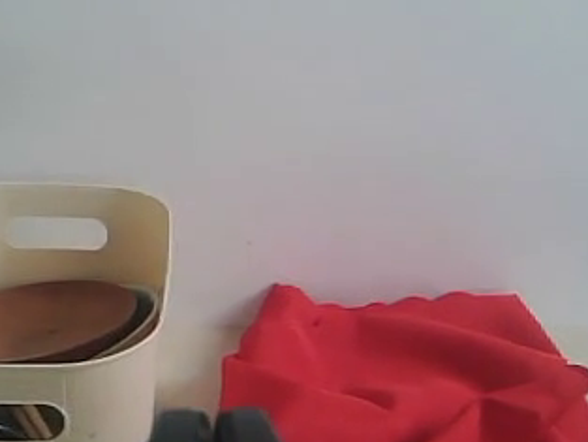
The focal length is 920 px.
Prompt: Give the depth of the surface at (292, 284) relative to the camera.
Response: About 78.4 cm

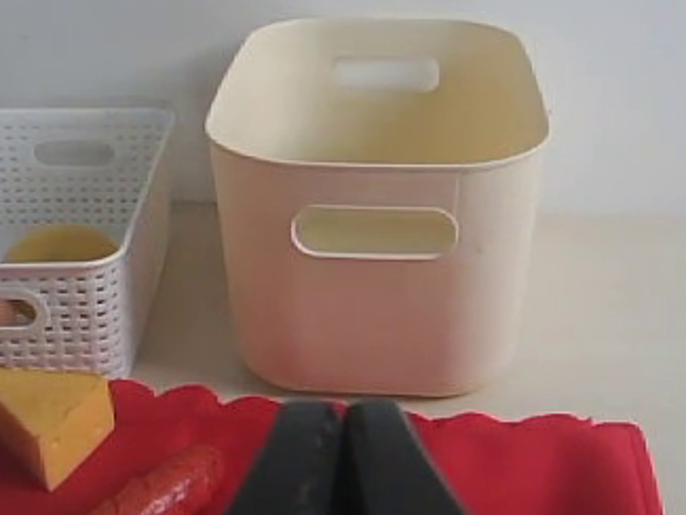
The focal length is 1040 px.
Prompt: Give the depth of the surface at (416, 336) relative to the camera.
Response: About 53.8 cm

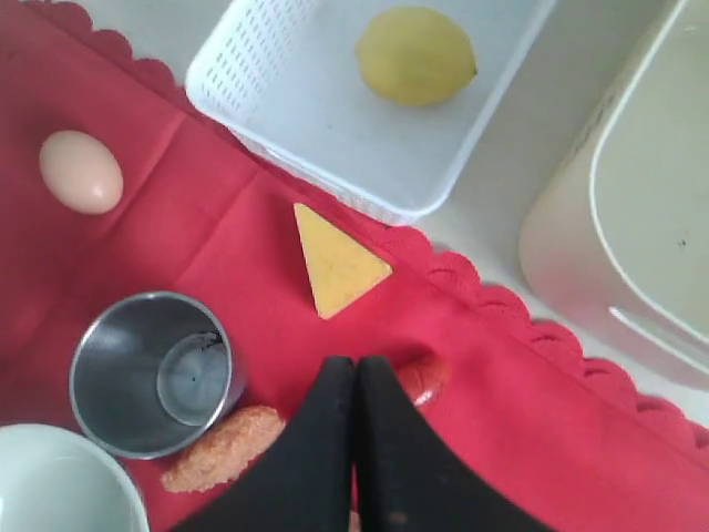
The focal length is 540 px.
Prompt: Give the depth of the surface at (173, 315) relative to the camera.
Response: About 29.4 cm

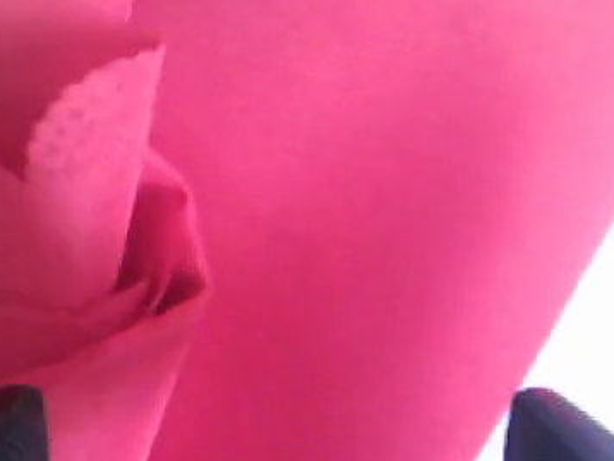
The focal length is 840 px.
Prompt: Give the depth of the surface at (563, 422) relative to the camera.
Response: About 10.6 cm

